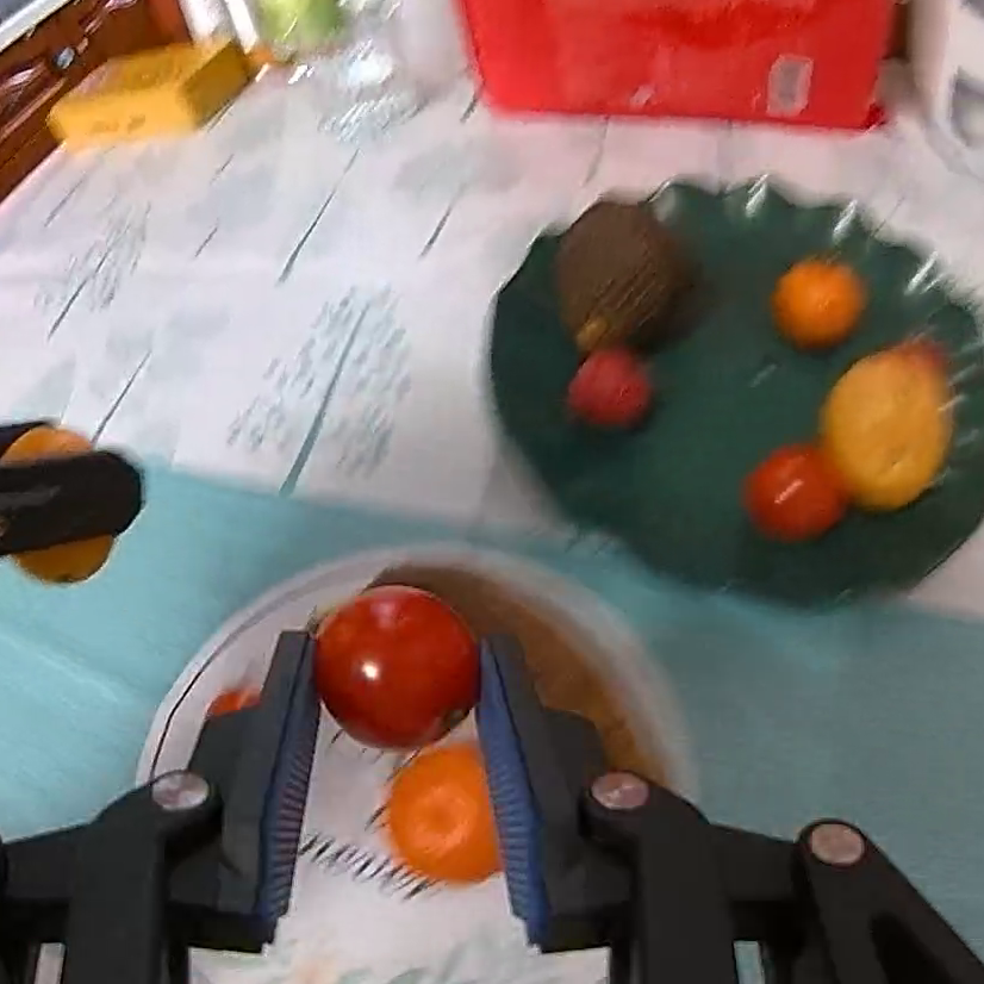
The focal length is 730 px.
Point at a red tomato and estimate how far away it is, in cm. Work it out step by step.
Location: (396, 666)
Endpoints: (346, 605), (447, 729)
Size in the image = √((447 - 346)² + (729 - 605)²) = 160 px
Real size ≈ 2.7 cm
Distance = focal length × real size / size in the image = 730 × 2.7 / 160 = 12.3 cm
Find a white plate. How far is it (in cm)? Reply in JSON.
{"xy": [396, 978], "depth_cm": 19.6}
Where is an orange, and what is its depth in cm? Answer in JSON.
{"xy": [442, 828], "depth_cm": 19.5}
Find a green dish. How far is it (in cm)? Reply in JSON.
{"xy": [740, 392], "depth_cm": 28.9}
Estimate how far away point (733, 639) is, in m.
0.24
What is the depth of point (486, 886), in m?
0.21
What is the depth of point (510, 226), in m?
0.40
